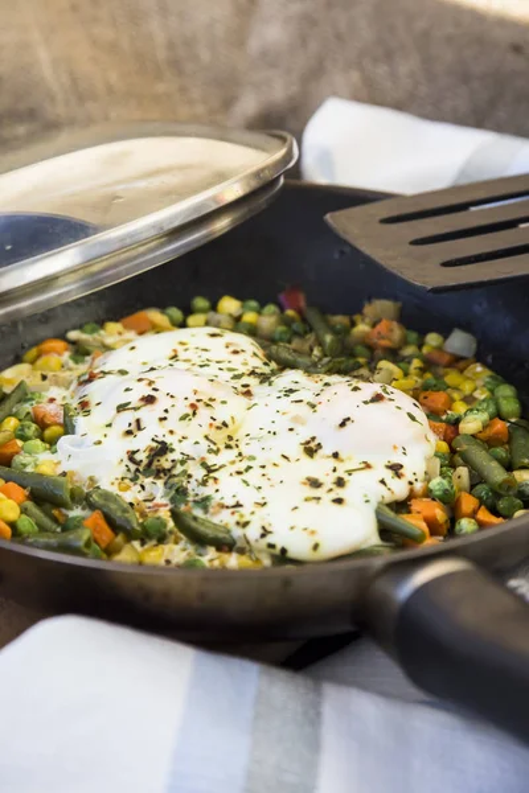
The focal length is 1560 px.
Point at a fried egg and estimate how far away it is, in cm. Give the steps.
Location: (249, 442)
Endpoints: (74, 399), (423, 481)
Apparent size = √((423 − 74)² + (481 − 399)²) = 359 px
Actual size ≈ 12.7 cm
Depth = focal length × actual size / apparent size = 1560 × 12.7 / 359 = 55.2 cm
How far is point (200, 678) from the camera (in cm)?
46.8
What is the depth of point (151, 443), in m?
0.554
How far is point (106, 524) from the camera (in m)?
0.526
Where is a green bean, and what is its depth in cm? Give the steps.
Location: (61, 542)
Endpoints: (15, 541), (93, 543)
Apparent size = √((93 − 15)² + (543 − 541)²) = 78 px
Actual size ≈ 2.5 cm
Depth = focal length × actual size / apparent size = 1560 × 2.5 / 78 = 50.0 cm
